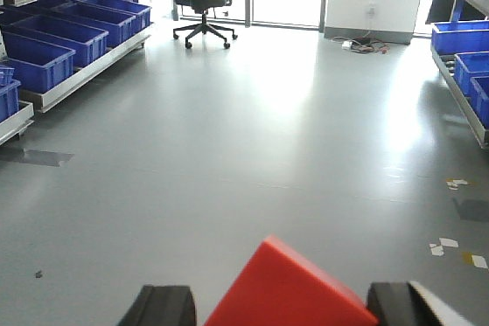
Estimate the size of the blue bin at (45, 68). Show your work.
Real size ≈ 33.9 cm
Opposite edges: (8, 58), (70, 75)
Size in the image = √((70 - 8)² + (75 - 58)²) = 64 px
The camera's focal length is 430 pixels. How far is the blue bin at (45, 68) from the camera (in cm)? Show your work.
Distance = focal length × real size / size in the image = 430 × 33.9 / 64 = 227.8 cm
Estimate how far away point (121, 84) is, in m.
3.142
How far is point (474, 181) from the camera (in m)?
2.174
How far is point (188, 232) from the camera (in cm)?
175.3
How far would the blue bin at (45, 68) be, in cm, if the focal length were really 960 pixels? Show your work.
Distance = focal length × real size / size in the image = 960 × 33.9 / 64 = 508.5 cm
